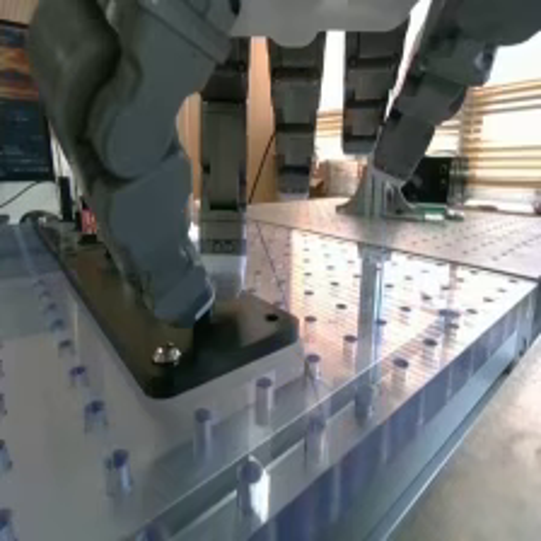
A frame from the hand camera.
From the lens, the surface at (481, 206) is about 87 inches away.
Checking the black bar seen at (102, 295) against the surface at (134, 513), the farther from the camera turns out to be the black bar seen at (102, 295).
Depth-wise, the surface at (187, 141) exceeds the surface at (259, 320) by 103 inches.
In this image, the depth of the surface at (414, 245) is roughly 13 inches.
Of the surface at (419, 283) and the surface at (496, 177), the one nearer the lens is the surface at (419, 283).
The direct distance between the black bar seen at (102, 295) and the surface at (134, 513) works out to 5 inches.
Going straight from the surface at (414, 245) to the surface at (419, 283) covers 5 inches.
